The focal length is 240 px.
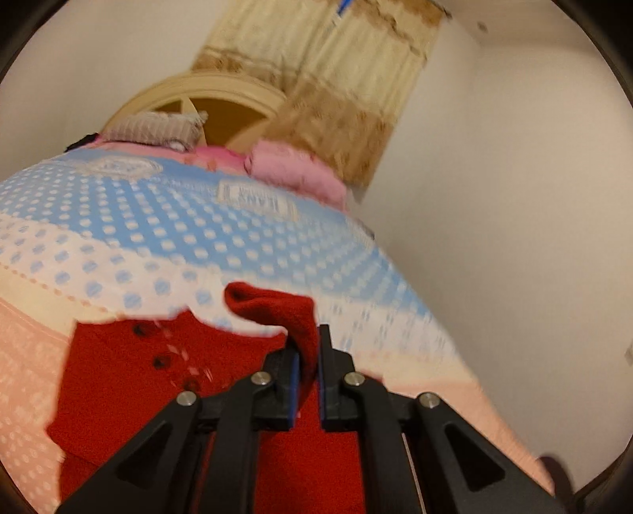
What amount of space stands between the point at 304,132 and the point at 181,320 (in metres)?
1.495

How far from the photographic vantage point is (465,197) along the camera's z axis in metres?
1.383

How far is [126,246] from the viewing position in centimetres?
35.3

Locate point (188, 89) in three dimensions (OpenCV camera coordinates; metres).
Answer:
(-0.782, -1.178, 1.092)

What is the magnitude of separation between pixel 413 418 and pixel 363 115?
1.803 metres

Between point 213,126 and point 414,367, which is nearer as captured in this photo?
point 414,367

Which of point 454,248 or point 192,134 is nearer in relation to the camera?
point 192,134

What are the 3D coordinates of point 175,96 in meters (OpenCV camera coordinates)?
(-0.873, -1.142, 1.093)

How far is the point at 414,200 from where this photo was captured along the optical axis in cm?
188.0

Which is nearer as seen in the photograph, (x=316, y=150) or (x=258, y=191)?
(x=258, y=191)

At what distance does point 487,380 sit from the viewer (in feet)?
3.308

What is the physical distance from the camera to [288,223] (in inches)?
29.66

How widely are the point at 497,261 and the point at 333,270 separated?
116.9 cm

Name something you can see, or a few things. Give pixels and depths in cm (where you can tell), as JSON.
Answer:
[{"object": "dotted bedspread", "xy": [158, 237], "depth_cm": 41.9}, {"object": "red sweater", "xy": [131, 379], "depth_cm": 18.8}, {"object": "red sleeve", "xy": [285, 316]}, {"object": "pink pillow", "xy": [297, 174], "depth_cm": 113.3}, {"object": "headboard", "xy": [213, 115], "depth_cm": 123.9}]

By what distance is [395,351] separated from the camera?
42.7 cm

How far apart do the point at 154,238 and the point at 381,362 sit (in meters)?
0.489

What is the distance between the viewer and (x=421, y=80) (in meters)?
1.323

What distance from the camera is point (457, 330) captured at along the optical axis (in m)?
1.306
